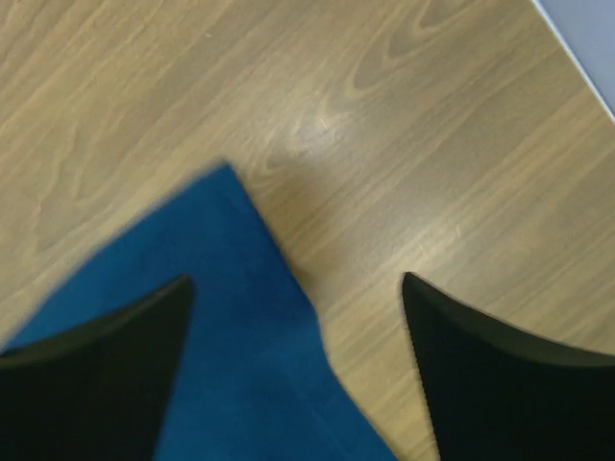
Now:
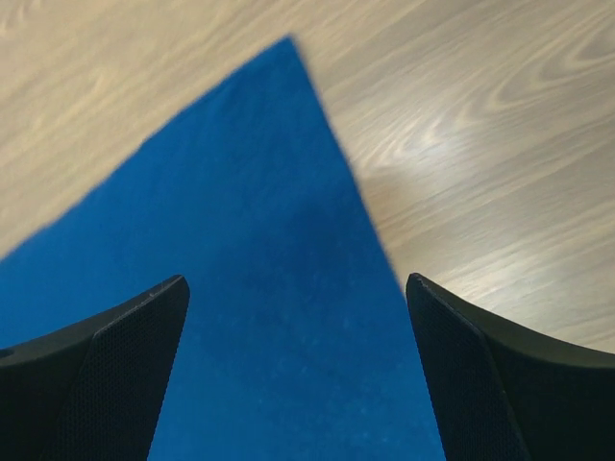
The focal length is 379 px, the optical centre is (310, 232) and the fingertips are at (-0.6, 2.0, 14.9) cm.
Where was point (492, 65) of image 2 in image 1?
[337, 51]
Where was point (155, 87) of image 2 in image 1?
out of view
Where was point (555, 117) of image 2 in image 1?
[417, 93]
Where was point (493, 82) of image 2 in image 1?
[344, 68]
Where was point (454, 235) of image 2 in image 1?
[365, 236]
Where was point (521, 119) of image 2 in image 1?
[384, 103]
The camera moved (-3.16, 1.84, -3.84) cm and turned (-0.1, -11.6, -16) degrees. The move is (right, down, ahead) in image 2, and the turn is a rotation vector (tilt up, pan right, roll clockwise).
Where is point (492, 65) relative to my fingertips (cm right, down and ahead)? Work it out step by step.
Match in image 1: (337, 51)
Lens distortion: small
With the camera's turn undone = (337, 51) rotated by (0.1, 11.6, 16) degrees = (468, 67)
Parallax in x = 468 - 492 = -24 px
Pixels from centre = 468 - 310 = 158 px
Depth = (focal length · move right - pixels from centre · move ahead) / parallax = (379 · (-3.16) - 158 · (-3.84)) / (-24) = (-1197.64 - (-606.72)) / (-24) = -590.92 / (-24) = 24.6 cm
Right of the camera ≈ 12.1 cm
Down from the camera ≈ -11.0 cm
Offset = (right, down, depth) - fingertips = (12.1, -11.0, 24.6) - (-0.6, 2.0, 14.9) = (12.7, -13.0, 9.7) cm
If I closed now, would that point be between the fingertips? no
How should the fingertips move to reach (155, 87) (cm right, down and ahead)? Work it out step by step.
Match in image 1: out of view, so can't triangulate
Depth by eye ≈ 28.4 cm
Right of the camera ≈ -11.8 cm
Down from the camera ≈ -11.0 cm
Offset = (right, down, depth) - fingertips = (-11.8, -11.0, 28.4) - (-0.6, 2.0, 14.9) = (-11.2, -13.0, 13.5) cm
If I closed now, would that point be between the fingertips? no
